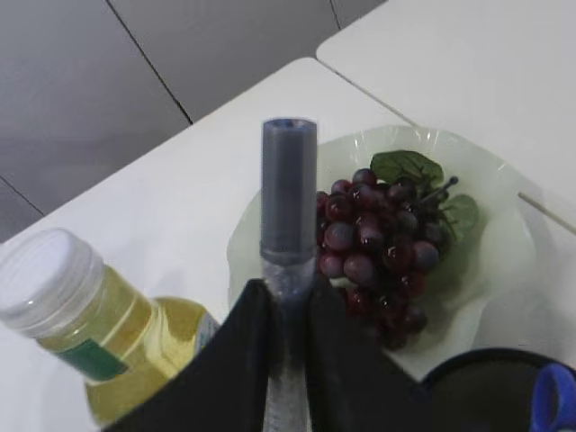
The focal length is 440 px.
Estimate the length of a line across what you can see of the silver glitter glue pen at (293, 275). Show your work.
Real size ≈ 1.2 cm
Edges: (262, 275), (313, 275)
Apparent size = 313 - 262 = 51 px
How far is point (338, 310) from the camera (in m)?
0.097
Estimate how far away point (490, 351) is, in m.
0.183
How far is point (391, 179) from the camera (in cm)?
37.2
